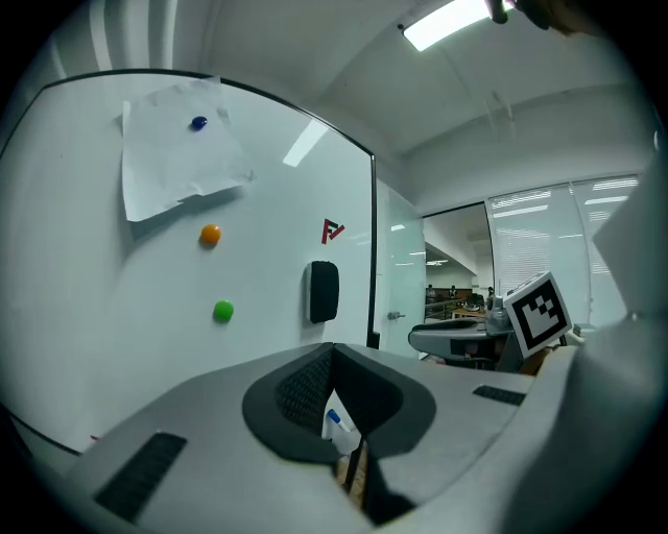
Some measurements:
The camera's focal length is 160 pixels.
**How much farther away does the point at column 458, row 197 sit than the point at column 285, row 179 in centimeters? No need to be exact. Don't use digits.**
One hundred thirty-seven centimetres.

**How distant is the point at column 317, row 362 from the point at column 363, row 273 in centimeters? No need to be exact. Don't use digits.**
Thirty-three centimetres.

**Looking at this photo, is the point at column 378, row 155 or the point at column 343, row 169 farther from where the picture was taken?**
The point at column 378, row 155.

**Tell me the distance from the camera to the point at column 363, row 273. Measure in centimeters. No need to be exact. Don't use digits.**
Forty centimetres.

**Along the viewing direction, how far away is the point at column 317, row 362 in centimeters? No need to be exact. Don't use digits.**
Nine centimetres.

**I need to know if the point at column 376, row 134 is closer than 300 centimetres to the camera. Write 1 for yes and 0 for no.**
1

